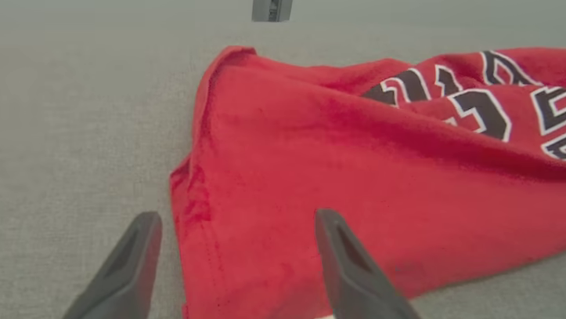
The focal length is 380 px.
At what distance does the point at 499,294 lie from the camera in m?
0.193

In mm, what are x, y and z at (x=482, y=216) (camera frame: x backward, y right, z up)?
(-196, 98, -29)

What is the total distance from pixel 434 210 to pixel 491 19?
73.0cm

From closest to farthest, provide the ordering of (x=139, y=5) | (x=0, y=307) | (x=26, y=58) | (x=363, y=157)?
(x=0, y=307) → (x=363, y=157) → (x=26, y=58) → (x=139, y=5)

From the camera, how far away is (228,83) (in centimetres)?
23.9

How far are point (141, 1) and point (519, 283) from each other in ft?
2.132

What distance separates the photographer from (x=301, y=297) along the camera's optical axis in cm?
15.9

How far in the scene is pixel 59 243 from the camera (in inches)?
6.91

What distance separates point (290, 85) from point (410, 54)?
0.633 ft

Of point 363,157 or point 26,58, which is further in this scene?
point 26,58

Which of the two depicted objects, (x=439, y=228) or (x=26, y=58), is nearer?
(x=439, y=228)

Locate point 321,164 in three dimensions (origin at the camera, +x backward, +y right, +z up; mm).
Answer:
(-210, 20, -3)

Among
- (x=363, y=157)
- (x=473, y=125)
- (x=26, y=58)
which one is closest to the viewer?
(x=363, y=157)

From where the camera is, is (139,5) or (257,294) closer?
(257,294)

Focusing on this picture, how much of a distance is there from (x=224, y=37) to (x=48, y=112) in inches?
7.15

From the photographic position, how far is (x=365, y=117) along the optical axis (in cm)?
22.3

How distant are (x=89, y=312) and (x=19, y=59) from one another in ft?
1.042

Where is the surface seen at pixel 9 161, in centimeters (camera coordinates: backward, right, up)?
(-20.9, -16.0, -0.1)

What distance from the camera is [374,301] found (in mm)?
74

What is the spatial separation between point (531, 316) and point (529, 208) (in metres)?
0.055

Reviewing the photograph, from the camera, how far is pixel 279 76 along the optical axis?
0.237 m

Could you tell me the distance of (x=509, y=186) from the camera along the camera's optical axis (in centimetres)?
21.9

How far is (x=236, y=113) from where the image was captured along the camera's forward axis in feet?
0.735
